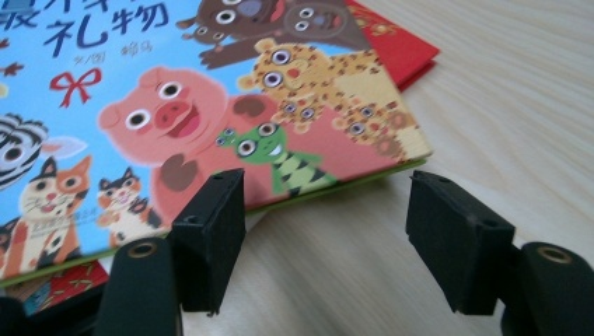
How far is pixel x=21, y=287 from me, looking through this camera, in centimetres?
9.8 centimetres
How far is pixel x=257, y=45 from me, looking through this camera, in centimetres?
13.8 centimetres
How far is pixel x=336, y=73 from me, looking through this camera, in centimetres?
12.5 centimetres
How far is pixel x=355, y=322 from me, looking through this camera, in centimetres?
11.2 centimetres
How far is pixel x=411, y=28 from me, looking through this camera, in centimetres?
18.6 centimetres
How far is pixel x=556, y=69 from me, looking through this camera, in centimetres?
16.3 centimetres
